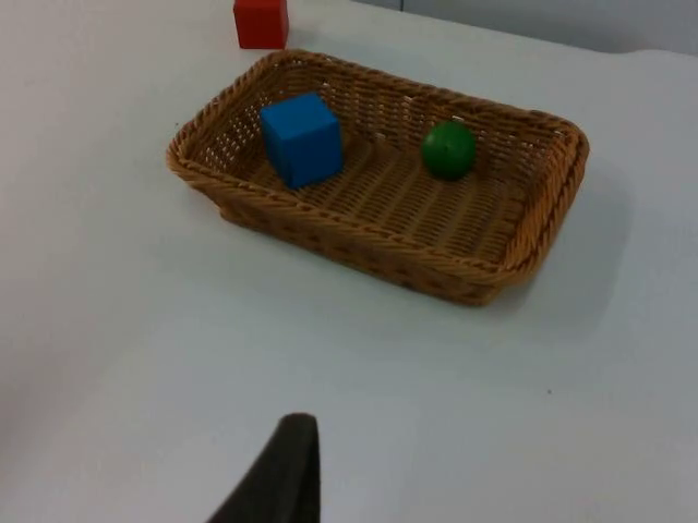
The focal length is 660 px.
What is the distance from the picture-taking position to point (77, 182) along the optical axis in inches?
22.95

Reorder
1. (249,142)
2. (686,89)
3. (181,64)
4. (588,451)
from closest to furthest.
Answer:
(588,451) → (249,142) → (686,89) → (181,64)

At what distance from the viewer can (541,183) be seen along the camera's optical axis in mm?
521

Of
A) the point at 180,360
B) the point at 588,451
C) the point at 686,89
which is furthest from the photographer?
the point at 686,89

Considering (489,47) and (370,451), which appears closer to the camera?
(370,451)

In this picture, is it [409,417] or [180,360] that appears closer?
[409,417]

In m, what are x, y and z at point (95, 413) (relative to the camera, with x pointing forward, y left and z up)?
(0.434, 0.163, -0.086)

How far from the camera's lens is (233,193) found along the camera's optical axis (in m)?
0.48

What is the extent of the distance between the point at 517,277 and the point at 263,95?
29.6 centimetres

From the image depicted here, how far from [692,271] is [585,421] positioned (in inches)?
6.39

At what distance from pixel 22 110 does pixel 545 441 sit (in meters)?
0.57

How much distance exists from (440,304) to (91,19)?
0.56 m

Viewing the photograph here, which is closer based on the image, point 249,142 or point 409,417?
point 409,417

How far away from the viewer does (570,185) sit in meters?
0.47

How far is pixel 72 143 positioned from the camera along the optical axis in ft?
2.03

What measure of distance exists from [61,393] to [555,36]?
0.62 m

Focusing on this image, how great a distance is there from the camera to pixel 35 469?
410mm

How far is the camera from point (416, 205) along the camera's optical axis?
20.97 inches

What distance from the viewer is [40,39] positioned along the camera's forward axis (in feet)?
2.43

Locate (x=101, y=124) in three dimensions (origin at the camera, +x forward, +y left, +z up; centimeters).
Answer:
(63.8, 23.4, 14.9)

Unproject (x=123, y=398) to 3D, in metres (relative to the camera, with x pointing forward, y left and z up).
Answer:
(0.441, 0.148, -0.078)

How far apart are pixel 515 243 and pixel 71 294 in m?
0.33

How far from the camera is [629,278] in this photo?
49.6 centimetres
